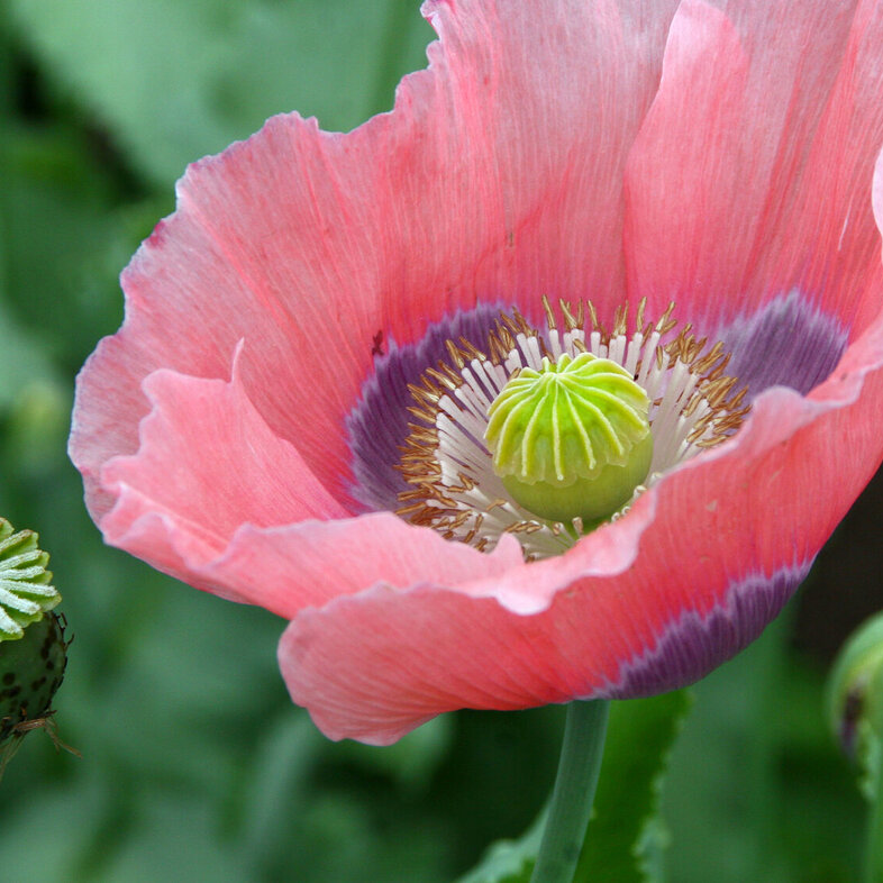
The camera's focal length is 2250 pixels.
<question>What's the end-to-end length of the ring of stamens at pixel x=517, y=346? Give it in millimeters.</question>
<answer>42</answer>
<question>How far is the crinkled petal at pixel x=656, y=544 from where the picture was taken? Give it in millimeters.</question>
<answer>209</answer>
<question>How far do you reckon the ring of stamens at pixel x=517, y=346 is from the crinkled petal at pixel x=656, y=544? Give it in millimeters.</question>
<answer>76</answer>
